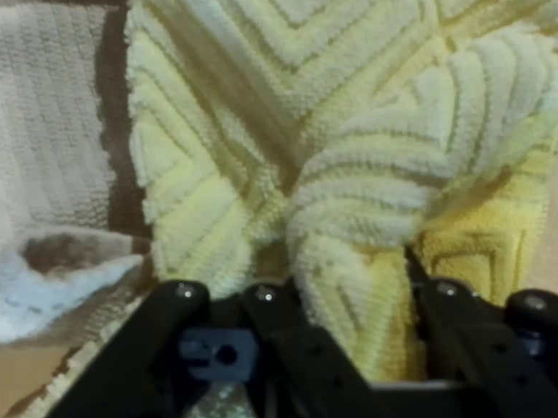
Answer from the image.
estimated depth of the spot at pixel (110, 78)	7.8 inches
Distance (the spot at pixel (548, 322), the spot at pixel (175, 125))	4.3 inches
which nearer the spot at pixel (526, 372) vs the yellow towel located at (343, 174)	The spot at pixel (526, 372)
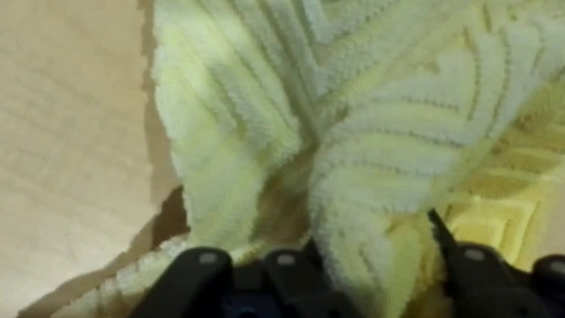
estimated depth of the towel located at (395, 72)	5.6 inches
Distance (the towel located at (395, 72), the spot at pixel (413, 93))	0.4 inches
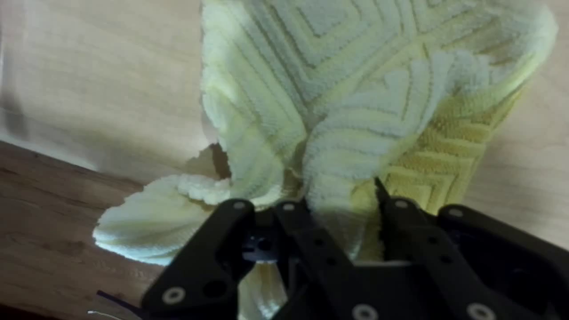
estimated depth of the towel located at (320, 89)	5.5 inches
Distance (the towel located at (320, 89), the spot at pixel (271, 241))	2.6 inches
